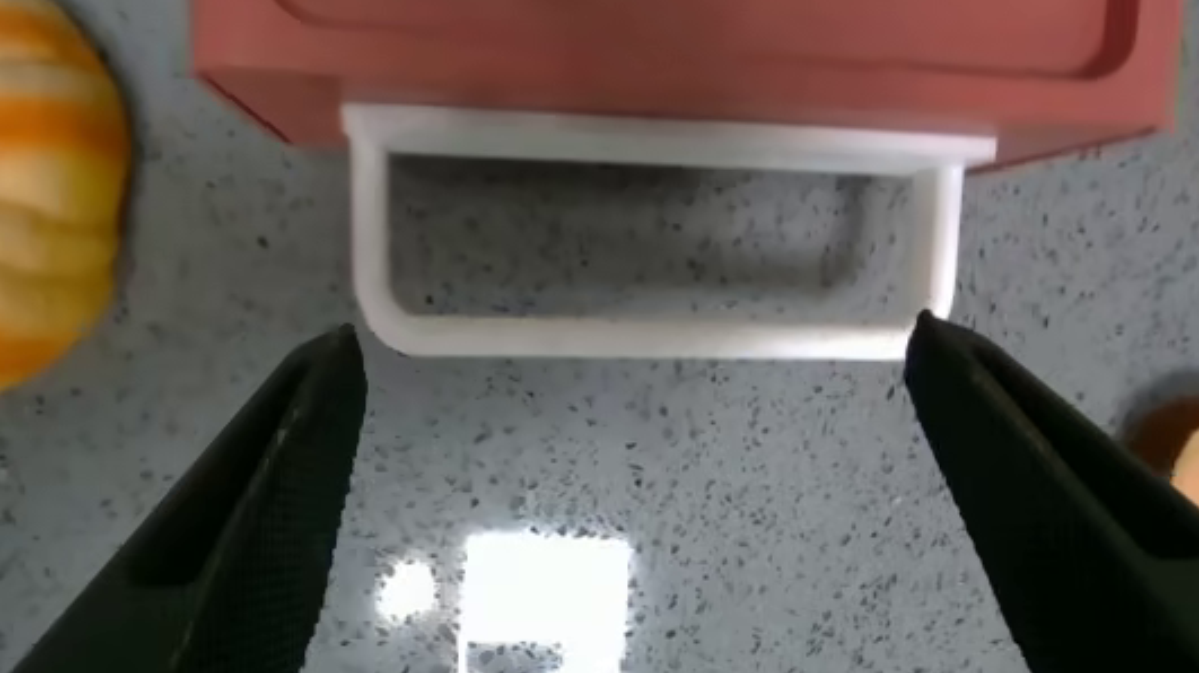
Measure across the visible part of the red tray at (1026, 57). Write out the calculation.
True span ≈ 19.1 cm
Edge pixels: (197, 66), (1175, 66)
Span in the image = 1175 − 197 = 978 px
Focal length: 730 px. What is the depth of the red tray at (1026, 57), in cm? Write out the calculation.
Distance from the camera = focal length × true span / span in the image = 730 × 19.1 / 978 = 14.3 cm
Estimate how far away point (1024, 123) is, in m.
0.152
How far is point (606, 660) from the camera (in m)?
0.229
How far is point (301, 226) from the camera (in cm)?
20.4
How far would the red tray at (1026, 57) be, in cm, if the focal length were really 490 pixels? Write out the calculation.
Distance from the camera = focal length × true span / span in the image = 490 × 19.1 / 978 = 9.6 cm
